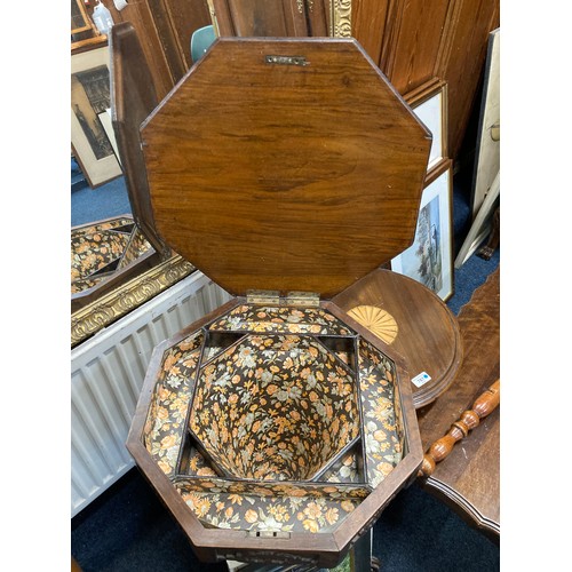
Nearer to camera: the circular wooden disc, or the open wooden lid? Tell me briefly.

The open wooden lid is in front.

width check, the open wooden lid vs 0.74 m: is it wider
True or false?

False.

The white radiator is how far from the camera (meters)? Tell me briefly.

Estimated at 1.49 m.

